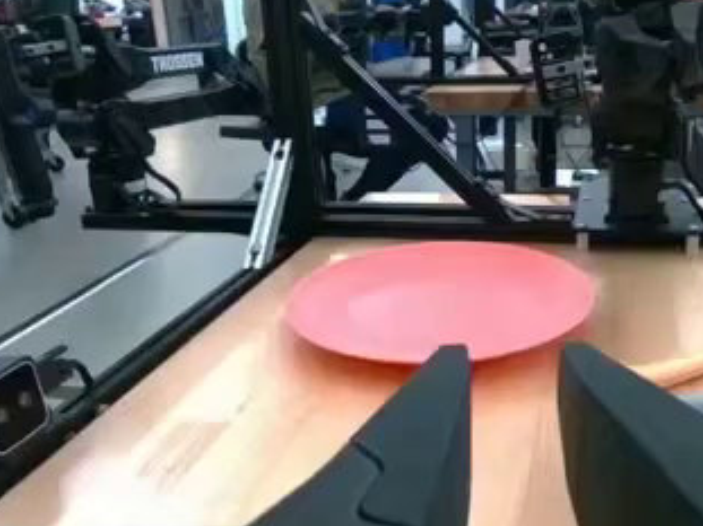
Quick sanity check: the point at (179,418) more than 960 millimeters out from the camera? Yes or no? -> No.
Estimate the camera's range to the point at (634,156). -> 69.2 centimeters.
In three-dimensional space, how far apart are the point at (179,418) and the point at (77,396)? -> 7.7 centimeters.
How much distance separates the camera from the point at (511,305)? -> 60.4 centimeters.
